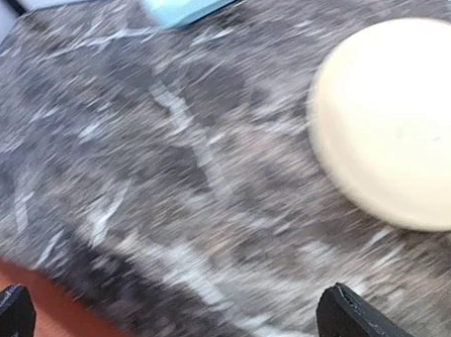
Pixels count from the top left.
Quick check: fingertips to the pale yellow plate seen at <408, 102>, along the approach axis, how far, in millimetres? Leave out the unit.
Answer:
181
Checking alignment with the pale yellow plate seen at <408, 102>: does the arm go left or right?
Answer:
right
